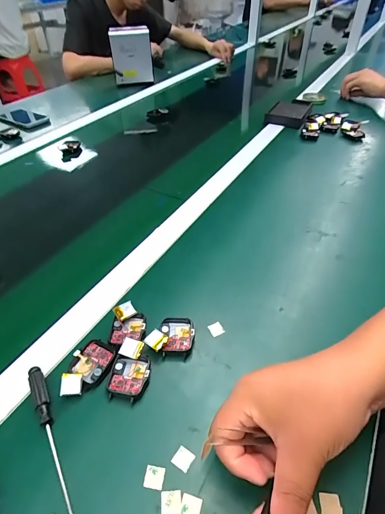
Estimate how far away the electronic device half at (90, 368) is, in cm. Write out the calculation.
Edges: (98, 340), (67, 396)
Real size ≈ 6.5 cm
Apparent size = √((98 − 67)² + (396 − 340)²) = 64 px
Focal length ≈ 330 px
Distance from the camera = focal length × real size ÷ apparent size = 330 × 6.5 ÷ 64 = 33.5 cm
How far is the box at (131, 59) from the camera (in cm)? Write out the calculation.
Edges: (127, 26), (134, 84)
Real size ≈ 18.8 cm
Apparent size = √((134 − 127)² + (84 − 26)²) = 58 px
Distance from the camera = focal length × real size ÷ apparent size = 330 × 18.8 ÷ 58 = 107.0 cm
